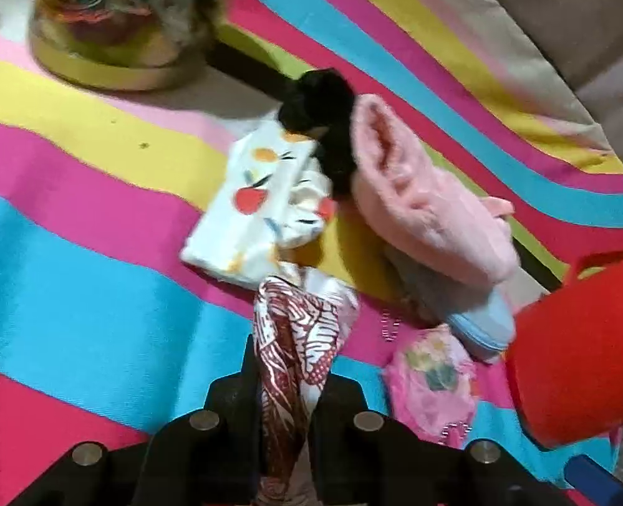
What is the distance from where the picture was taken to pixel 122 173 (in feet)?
0.547

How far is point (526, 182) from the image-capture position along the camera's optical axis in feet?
1.662

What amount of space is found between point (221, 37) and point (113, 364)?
26.5 centimetres

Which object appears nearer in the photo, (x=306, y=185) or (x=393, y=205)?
(x=393, y=205)

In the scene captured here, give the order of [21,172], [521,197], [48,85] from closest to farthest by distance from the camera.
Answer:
[21,172]
[48,85]
[521,197]

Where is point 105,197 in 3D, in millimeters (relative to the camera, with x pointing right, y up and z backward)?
(-93, 25, -156)

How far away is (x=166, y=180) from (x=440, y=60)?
0.423 m

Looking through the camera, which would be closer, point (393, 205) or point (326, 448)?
point (326, 448)

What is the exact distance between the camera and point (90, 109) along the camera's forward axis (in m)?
0.171

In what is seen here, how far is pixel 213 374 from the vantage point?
0.149 meters

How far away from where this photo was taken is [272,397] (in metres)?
0.092

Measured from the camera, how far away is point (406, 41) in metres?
0.424

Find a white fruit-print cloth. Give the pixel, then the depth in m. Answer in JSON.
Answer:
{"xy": [257, 213], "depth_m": 0.170}

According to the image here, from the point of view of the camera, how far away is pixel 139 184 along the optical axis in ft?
0.556

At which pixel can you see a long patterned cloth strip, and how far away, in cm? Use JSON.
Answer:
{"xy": [298, 331], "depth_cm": 10.3}

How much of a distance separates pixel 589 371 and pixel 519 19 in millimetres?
451

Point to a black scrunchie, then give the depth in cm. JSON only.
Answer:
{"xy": [320, 113], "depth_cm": 21.0}

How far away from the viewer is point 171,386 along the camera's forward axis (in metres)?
0.137

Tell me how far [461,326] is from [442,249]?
0.251 ft

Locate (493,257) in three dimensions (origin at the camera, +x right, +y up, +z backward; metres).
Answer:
(0.098, -0.003, -0.191)
